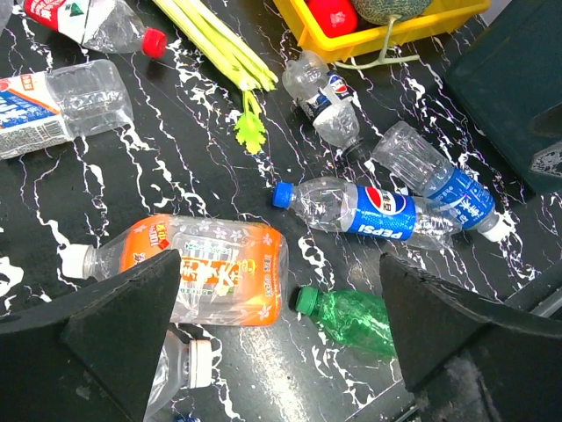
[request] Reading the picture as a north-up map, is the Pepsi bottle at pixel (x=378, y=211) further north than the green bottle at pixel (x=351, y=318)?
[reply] yes
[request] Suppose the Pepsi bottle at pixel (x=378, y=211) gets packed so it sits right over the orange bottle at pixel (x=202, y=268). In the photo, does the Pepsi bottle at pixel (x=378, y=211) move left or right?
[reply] left
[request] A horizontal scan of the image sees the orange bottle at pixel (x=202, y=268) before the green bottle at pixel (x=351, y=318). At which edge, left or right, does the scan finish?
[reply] right
